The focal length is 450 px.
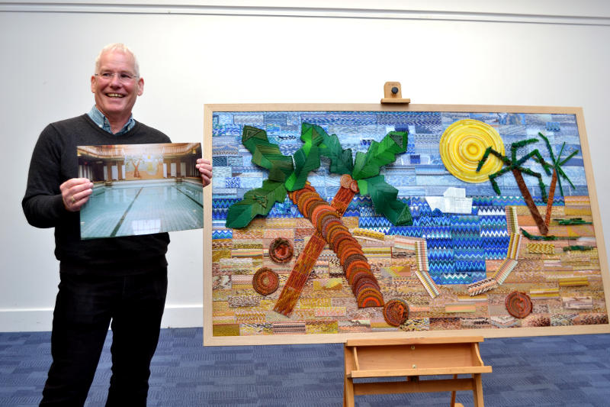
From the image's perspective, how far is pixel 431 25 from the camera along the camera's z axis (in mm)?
3467

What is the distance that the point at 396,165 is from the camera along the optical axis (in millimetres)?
1822

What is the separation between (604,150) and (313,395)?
3.01m

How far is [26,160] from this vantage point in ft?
10.6

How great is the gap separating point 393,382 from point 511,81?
2.82 meters

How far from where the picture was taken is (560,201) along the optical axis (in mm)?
1895

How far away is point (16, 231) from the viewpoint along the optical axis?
3.23 metres

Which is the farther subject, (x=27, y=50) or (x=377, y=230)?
(x=27, y=50)

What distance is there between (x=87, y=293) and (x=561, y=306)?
68.3 inches

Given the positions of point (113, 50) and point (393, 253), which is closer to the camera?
point (113, 50)

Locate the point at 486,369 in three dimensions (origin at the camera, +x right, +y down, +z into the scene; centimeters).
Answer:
(62, 57, 156)

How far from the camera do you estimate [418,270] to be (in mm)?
1774

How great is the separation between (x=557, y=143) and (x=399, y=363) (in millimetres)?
1150

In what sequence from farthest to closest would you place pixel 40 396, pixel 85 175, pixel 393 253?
pixel 40 396, pixel 393 253, pixel 85 175

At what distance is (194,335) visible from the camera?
309 centimetres

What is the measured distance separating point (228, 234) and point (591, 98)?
329 centimetres

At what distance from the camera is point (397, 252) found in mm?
1773

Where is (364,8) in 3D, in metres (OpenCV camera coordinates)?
(0.45, -1.47, 3.40)

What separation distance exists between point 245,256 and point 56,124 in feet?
2.55

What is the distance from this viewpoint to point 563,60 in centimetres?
356

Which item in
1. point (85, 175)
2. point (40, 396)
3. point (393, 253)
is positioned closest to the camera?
point (85, 175)

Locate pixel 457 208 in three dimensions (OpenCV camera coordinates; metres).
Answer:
(0.62, 0.02, 1.83)

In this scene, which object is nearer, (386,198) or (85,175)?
(85,175)
